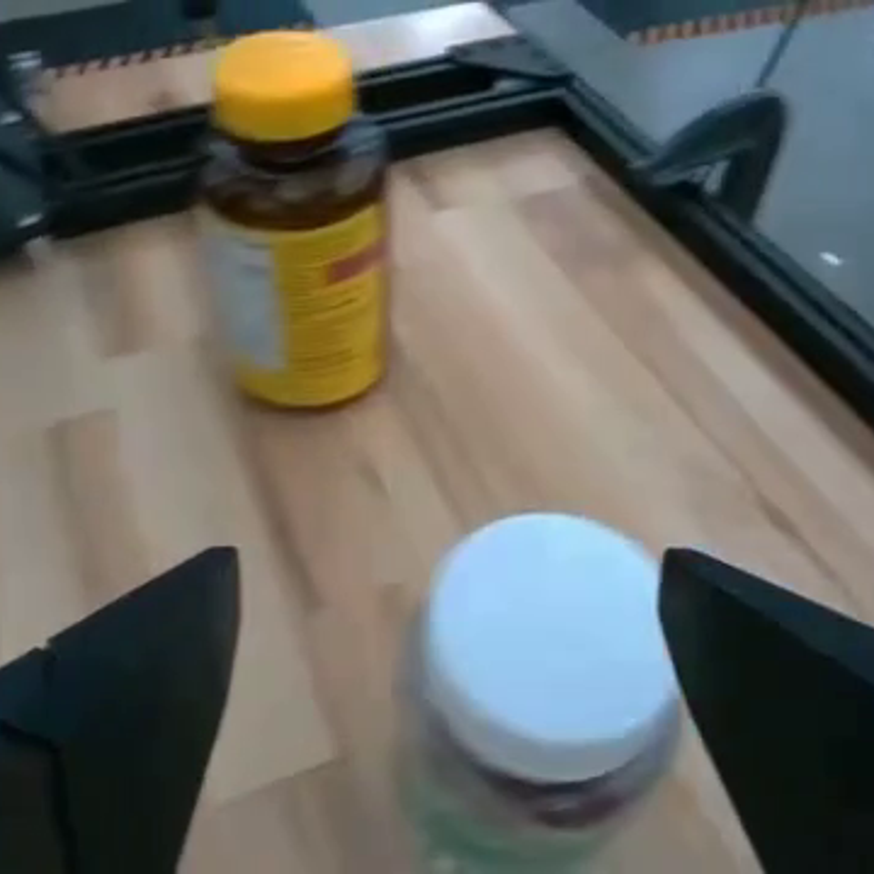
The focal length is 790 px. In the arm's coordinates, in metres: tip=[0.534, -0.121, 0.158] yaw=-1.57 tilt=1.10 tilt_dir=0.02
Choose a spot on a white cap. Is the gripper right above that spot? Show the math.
White cap: at (549, 688)
Going straight down, the gripper lands at: (447, 750)
Offset right in the picture ≈ 0.019 m
Offset up in the picture ≈ 0.004 m
Picture right, in the arm's axes = (cos(yaw), sin(yaw)) = (cos(-1.57), sin(-1.57)) = (0.001, -1.000)
Picture up, in the arm's axes = (-sin(yaw), cos(yaw)) = (1.000, 0.001)
Move = offset right × picture right + offset up × picture up = 0.019 × (0.001, -1.000) + 0.004 × (1.000, 0.001) = (0.004, -0.019) m
New position = tip + move = (0.534, -0.121) + (0.004, -0.019) = (0.538, -0.140) m
Length of the move = √(0.004² + (-0.019)²) = 0.019 m
Lined up (within 0.02 m)? 0.019 < 0.02, so yes
